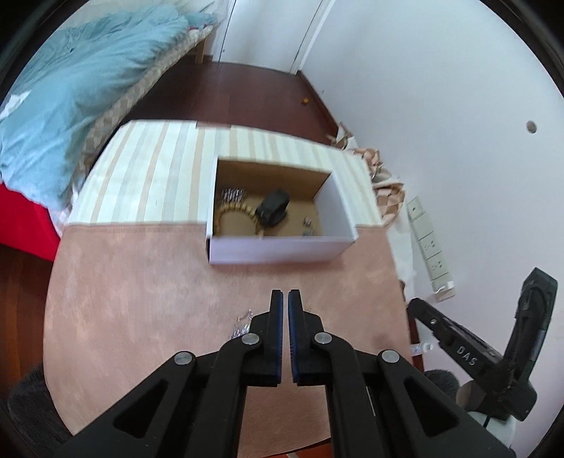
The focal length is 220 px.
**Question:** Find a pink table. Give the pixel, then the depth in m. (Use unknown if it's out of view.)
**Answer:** (141, 289), 0.218 metres

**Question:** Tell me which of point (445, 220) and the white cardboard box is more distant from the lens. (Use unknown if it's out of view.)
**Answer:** point (445, 220)

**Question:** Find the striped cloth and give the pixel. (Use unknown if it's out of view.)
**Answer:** (152, 176)

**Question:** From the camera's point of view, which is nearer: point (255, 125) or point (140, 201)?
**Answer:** point (140, 201)

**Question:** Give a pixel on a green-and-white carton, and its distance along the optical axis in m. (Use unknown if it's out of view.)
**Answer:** unknown

